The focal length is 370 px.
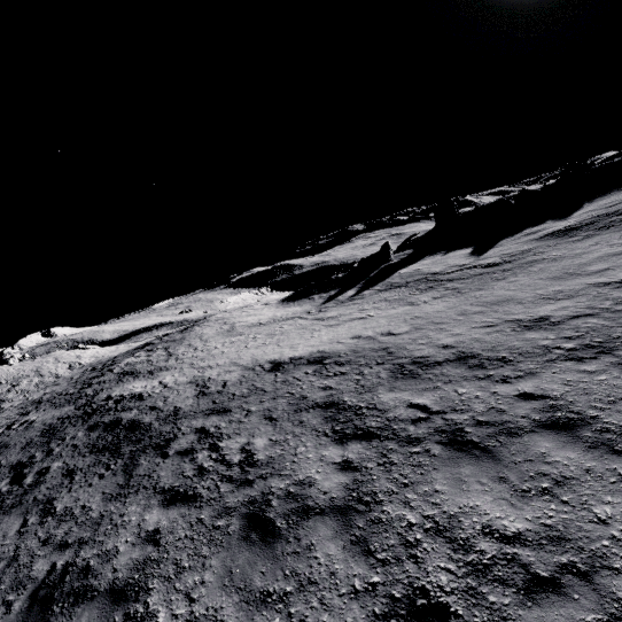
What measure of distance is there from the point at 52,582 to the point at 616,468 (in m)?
10.1

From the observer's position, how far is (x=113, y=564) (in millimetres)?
7283

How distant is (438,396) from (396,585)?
4.75m

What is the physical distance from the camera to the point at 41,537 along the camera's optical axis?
350 inches

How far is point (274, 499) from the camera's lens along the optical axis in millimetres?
7395

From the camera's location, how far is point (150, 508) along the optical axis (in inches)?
337

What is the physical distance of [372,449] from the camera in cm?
783

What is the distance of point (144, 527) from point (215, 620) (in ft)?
11.0

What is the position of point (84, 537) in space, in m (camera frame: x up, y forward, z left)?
(-4.94, 8.36, 4.90)

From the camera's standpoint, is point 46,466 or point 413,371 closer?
point 413,371

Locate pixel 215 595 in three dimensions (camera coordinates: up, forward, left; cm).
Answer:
(-441, 585, 147)

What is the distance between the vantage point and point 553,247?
2080cm

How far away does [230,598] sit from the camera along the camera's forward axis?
5687 mm

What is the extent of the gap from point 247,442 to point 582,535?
7.55m

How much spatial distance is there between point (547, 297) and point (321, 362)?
28.8 ft

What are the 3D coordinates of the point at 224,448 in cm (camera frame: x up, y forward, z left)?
(-370, 1010, 230)

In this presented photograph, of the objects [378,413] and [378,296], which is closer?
[378,413]

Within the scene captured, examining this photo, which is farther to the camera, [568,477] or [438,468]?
[438,468]

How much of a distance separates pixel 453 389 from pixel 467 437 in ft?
6.66

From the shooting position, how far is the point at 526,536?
4769 millimetres

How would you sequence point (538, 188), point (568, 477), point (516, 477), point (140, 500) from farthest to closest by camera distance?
point (538, 188) → point (140, 500) → point (516, 477) → point (568, 477)

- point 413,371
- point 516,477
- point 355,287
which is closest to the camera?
point 516,477

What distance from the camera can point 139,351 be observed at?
91.7ft
